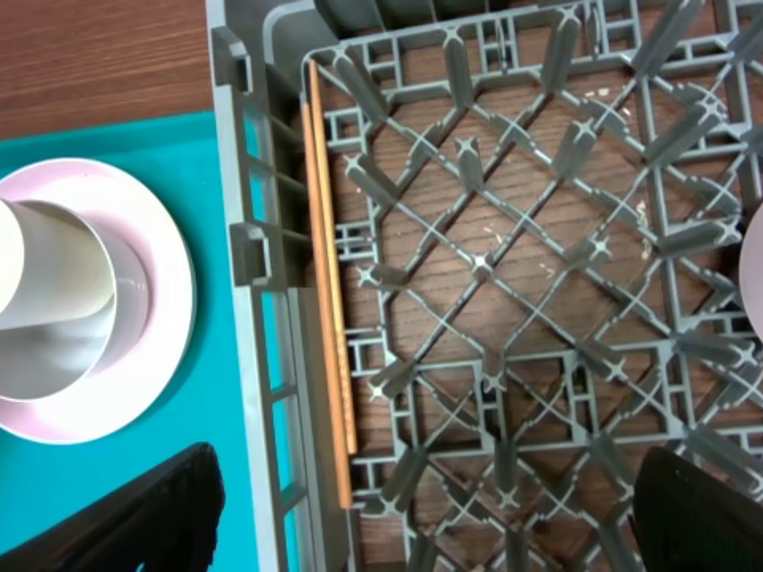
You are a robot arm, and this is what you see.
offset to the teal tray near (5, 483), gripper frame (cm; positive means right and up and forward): [-30, -20, 19]
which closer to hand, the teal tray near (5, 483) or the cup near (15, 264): cup
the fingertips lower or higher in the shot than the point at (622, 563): higher
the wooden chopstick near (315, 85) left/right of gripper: left
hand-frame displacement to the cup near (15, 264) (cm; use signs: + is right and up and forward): [-21, -3, 16]
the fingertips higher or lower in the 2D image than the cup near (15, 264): lower
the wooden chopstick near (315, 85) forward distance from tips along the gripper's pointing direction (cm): 26
